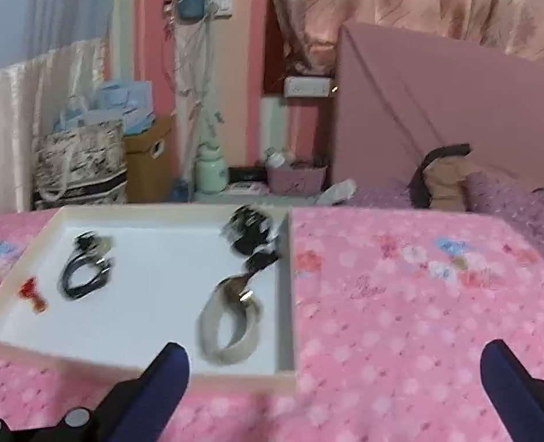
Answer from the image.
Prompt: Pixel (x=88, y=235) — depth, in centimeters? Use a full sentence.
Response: Along the camera's viewing axis, pixel (x=88, y=235) is 42 centimeters out.

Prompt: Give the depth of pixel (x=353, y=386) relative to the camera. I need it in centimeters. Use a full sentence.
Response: Seen from the camera, pixel (x=353, y=386) lies at a depth of 26 centimeters.

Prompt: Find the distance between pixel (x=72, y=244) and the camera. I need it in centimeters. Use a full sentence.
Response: The z-distance from the camera to pixel (x=72, y=244) is 43 centimeters.

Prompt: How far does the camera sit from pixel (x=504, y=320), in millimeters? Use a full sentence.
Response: Pixel (x=504, y=320) appears at a camera distance of 308 millimeters.

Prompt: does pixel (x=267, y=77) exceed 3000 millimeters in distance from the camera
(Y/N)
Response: N

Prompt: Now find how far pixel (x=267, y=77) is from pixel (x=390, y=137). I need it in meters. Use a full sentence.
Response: The distance of pixel (x=390, y=137) from pixel (x=267, y=77) is about 0.45 meters.

